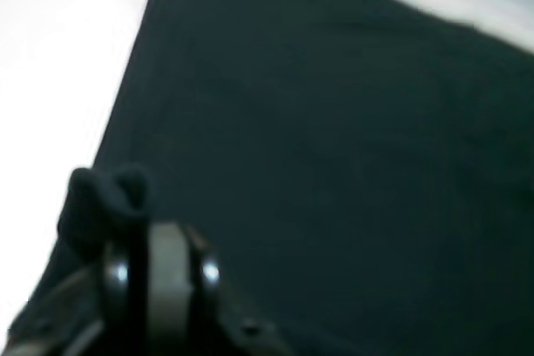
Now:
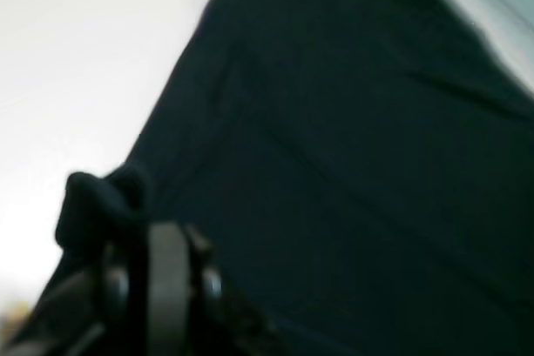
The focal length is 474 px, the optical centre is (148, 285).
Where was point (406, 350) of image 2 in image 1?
[365, 172]
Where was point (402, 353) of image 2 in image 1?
[361, 174]
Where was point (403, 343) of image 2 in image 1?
[361, 167]
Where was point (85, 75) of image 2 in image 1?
[68, 34]
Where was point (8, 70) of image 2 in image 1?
[14, 41]
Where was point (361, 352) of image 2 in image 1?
[324, 177]
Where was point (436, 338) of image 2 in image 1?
[391, 160]
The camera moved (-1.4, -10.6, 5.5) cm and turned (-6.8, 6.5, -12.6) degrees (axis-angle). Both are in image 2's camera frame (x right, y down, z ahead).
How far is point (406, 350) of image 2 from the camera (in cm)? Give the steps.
Same point in image 1: (365, 172)
Lens distortion: small
Without the rotation = (365, 172) rotated by (6.8, -6.5, 12.6) degrees = (333, 162)
Parallax in y = 162 - 350 = -188 px
Pixels from centre = 162 - 285 = -123 px
Depth = (focal length * move down - pixels from centre * move ahead) / parallax = (474 * (-10.6) - (-123) * 5.5) / (-188) = (-5024.4 - (-676.5)) / (-188) = -4347.9 / (-188) = 23.1 cm
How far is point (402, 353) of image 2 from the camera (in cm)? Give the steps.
Same point in image 1: (361, 174)
Lens distortion: small
Without the rotation = (361, 174) rotated by (6.8, -6.5, 12.6) degrees = (329, 163)
Parallax in y = 163 - 353 = -190 px
Pixels from centre = 163 - 285 = -122 px
Depth = (focal length * move down - pixels from centre * move ahead) / parallax = (474 * (-10.6) - (-122) * 5.5) / (-190) = (-5024.4 - (-671)) / (-190) = -4353.4 / (-190) = 22.9 cm
